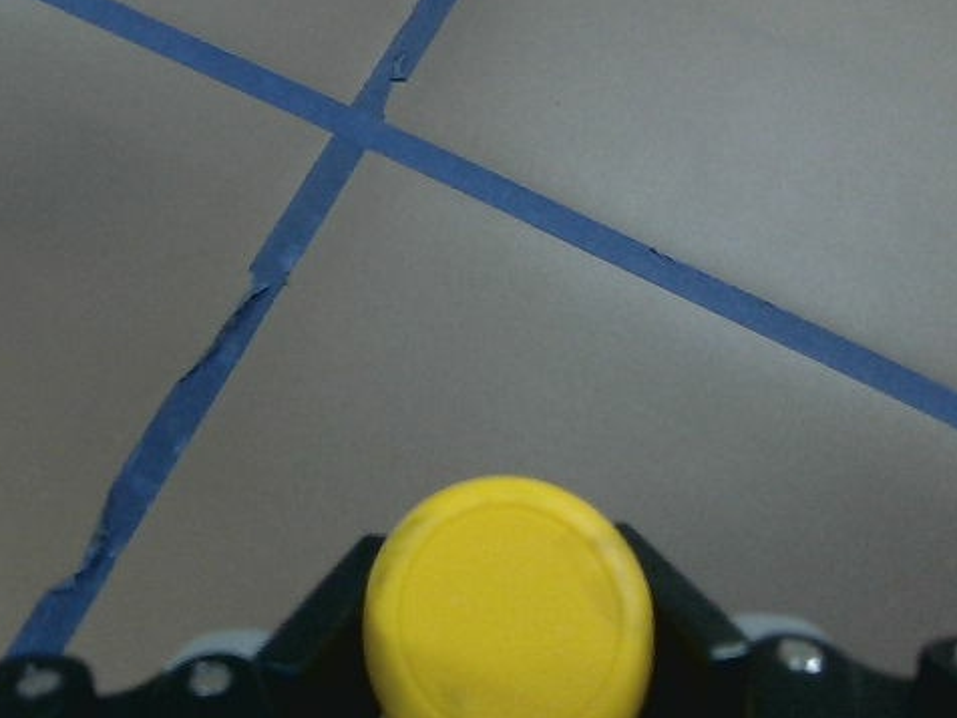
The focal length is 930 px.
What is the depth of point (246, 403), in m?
0.219
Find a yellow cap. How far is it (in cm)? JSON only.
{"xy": [509, 598], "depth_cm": 11.6}
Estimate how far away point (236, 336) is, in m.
0.226
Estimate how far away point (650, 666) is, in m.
0.112
